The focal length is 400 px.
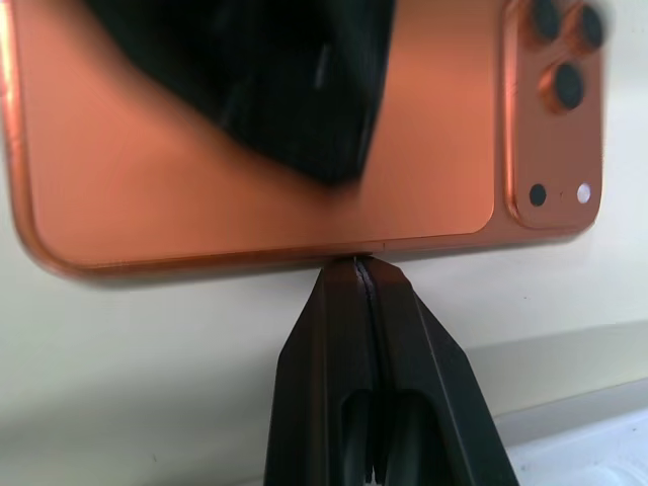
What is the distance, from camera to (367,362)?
6.1 centimetres

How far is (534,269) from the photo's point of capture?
0.120 m

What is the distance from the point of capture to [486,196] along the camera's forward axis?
10.3 centimetres

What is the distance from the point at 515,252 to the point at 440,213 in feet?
0.117

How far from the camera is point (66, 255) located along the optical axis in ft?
0.239

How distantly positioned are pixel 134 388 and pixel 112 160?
0.048 metres

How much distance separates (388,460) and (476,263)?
0.223 feet

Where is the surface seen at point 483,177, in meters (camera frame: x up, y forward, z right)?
(0.017, 0.102, 0.042)

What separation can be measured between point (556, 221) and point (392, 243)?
54 mm

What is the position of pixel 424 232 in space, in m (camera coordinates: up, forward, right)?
(0.002, 0.097, 0.026)

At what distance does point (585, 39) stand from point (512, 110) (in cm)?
3.6

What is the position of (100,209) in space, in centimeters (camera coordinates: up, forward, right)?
(0.6, 7.3, -4.0)

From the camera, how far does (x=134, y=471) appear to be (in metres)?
0.084

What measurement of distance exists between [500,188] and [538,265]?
0.032 meters

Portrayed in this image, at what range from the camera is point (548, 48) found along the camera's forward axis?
4.26 inches

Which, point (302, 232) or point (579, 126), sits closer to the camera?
point (302, 232)

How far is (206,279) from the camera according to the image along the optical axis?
86mm

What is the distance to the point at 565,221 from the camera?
0.114m

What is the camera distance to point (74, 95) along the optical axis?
0.229 feet
